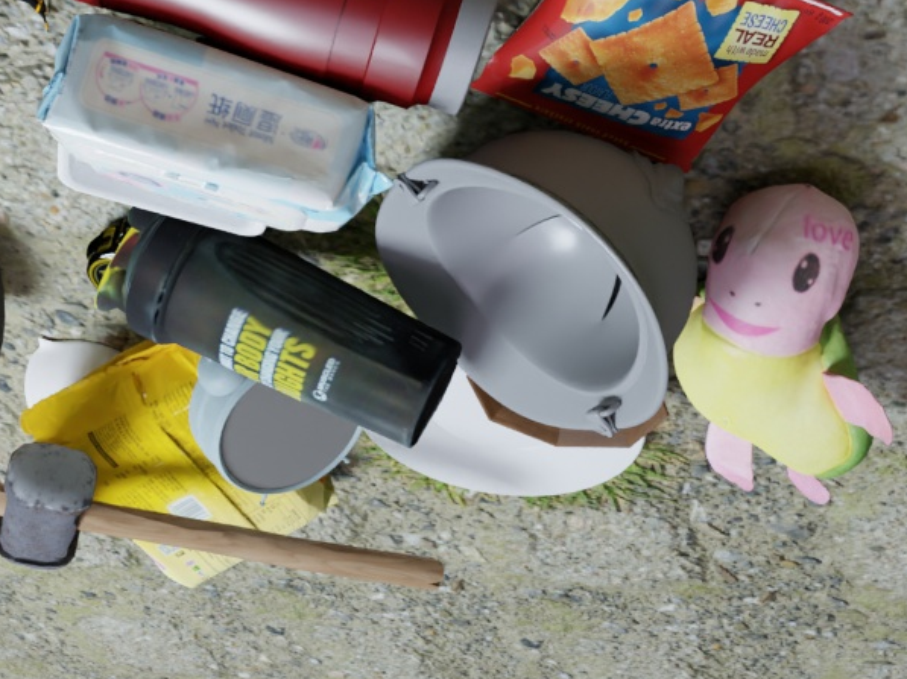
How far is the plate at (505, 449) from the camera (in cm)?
100.7
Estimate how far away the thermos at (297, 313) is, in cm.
85.9
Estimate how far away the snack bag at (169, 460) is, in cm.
105.5
